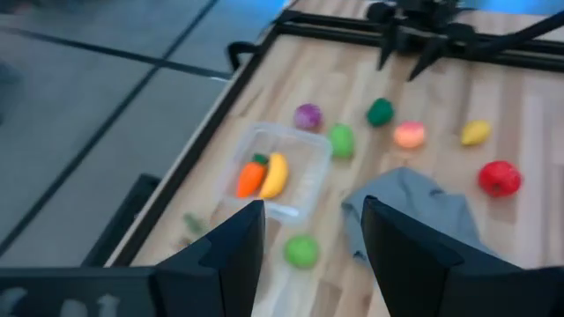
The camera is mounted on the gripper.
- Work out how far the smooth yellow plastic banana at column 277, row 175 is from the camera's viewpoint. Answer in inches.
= 20.4
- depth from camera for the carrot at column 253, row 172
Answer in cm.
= 52.2
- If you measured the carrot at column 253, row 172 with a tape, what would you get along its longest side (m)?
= 0.088
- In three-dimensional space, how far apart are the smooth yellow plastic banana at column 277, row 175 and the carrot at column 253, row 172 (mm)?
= 44
